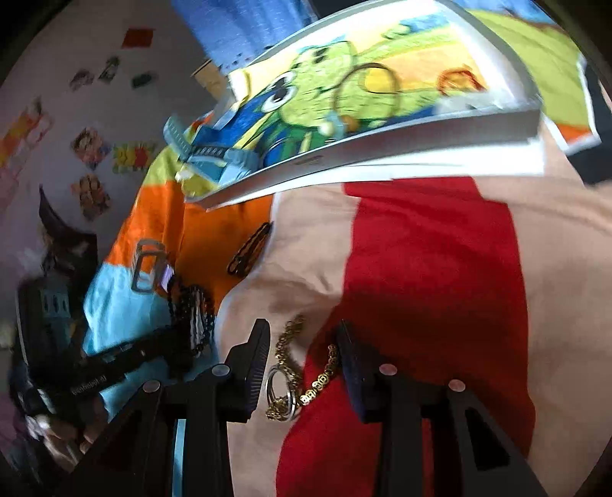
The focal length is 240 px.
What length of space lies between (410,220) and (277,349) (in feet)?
0.372

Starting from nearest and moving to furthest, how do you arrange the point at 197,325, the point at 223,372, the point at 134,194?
the point at 223,372, the point at 197,325, the point at 134,194

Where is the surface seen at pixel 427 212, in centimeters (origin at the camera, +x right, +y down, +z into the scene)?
(7.9, -3.4, 13.1)

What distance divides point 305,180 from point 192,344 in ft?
0.534

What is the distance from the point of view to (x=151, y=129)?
59.02 inches

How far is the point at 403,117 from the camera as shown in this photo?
5.29 inches

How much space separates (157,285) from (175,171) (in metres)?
0.281

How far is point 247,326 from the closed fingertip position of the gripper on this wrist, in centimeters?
4.1

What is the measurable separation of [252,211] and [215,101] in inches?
97.83

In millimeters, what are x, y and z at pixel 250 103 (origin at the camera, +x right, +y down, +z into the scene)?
(-76, -241, 282)

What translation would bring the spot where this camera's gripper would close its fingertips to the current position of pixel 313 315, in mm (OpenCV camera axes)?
(6, -8, 8)

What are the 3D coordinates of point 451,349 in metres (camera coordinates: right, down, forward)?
(0.074, 0.041, 0.094)

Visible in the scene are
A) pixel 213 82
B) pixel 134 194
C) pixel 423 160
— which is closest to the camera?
pixel 423 160

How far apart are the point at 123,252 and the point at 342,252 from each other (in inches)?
15.48

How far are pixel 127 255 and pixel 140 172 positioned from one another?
180.3cm

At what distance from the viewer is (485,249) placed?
10.2cm

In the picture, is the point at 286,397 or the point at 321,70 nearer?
the point at 286,397

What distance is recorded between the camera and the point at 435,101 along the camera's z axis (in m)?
0.119

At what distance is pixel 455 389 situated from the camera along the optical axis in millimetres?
61

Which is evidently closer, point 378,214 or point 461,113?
point 461,113

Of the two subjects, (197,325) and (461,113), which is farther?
(197,325)

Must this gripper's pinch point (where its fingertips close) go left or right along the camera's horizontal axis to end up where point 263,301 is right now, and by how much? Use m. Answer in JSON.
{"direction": "left", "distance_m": 0.027}

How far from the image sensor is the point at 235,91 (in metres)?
0.290

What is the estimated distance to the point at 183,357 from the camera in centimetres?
16.5

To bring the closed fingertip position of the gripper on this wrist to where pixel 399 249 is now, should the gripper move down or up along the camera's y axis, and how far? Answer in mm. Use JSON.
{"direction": "up", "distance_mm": 47}

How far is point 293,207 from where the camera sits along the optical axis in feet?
0.648

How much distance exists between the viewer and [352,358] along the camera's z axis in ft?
0.284
